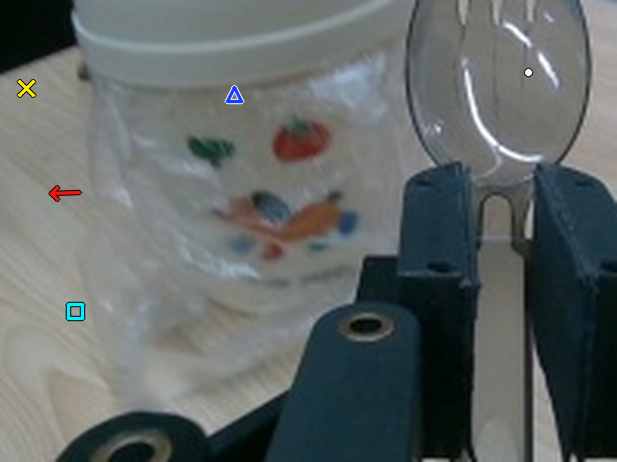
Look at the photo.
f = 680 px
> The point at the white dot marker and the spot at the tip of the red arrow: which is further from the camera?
The spot at the tip of the red arrow
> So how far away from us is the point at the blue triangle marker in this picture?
About 0.24 m
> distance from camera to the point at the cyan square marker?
About 0.36 m
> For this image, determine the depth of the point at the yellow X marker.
About 0.58 m
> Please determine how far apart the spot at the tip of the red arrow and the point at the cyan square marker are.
About 0.12 m
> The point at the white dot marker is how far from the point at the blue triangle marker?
About 0.17 m
